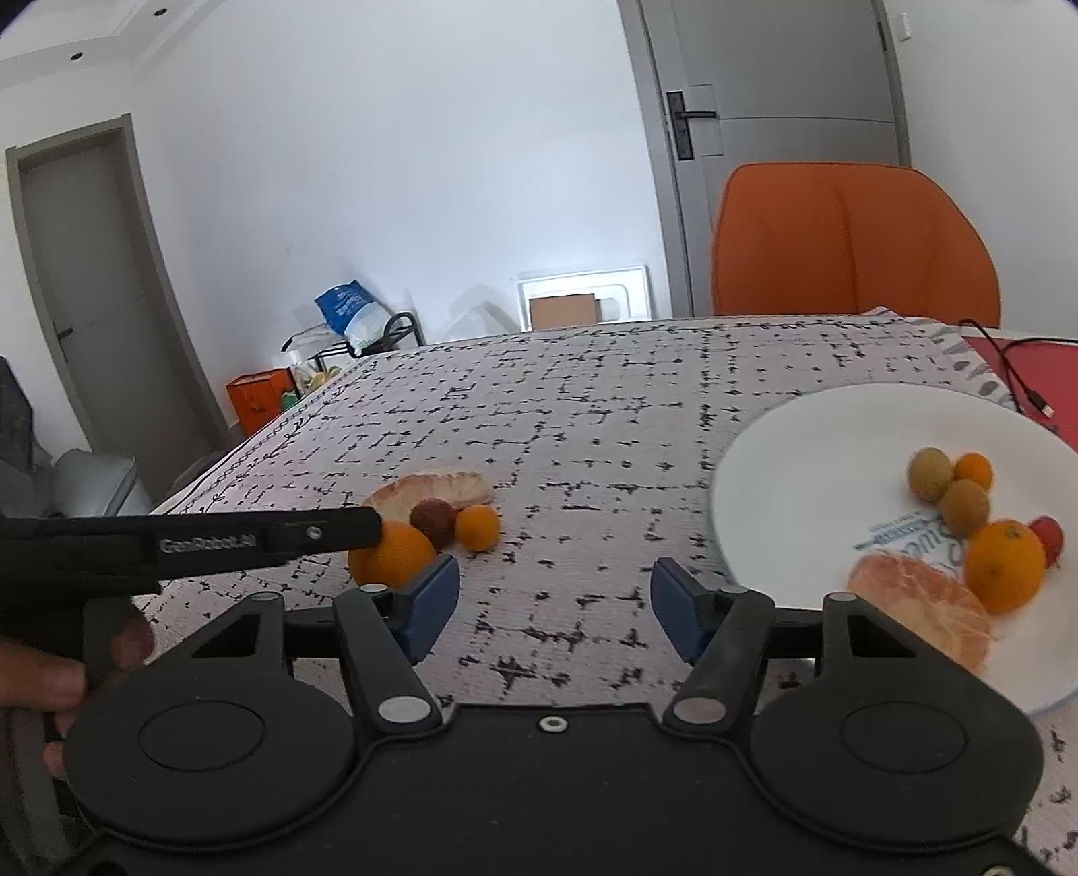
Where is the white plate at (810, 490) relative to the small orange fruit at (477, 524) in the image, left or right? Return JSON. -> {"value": "right"}
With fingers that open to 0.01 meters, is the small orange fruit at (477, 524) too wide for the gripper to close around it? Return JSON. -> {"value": true}
